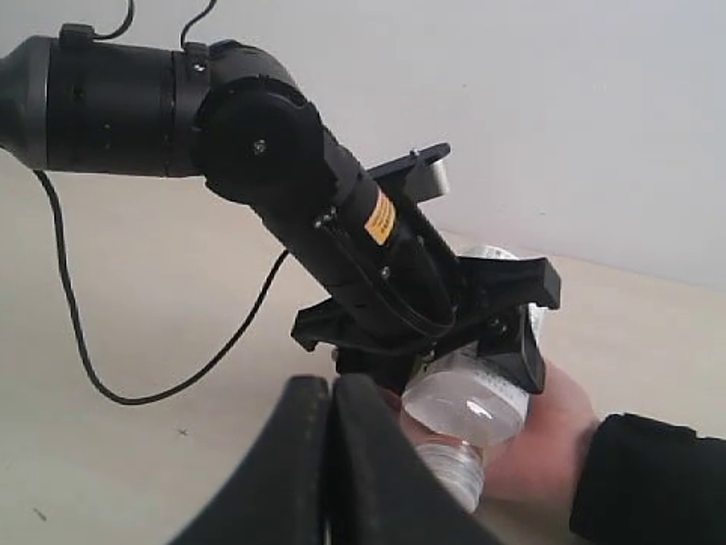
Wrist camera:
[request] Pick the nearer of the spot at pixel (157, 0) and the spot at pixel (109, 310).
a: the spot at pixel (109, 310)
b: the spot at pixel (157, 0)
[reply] a: the spot at pixel (109, 310)
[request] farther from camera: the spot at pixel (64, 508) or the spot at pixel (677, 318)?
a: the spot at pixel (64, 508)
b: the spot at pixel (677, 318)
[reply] b: the spot at pixel (677, 318)
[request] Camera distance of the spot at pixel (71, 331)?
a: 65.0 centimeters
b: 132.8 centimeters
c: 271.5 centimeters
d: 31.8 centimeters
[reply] a: 65.0 centimeters
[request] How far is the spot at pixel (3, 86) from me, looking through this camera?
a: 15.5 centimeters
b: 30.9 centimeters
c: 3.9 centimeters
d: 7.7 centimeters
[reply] b: 30.9 centimeters
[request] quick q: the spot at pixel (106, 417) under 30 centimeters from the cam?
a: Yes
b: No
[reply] b: No
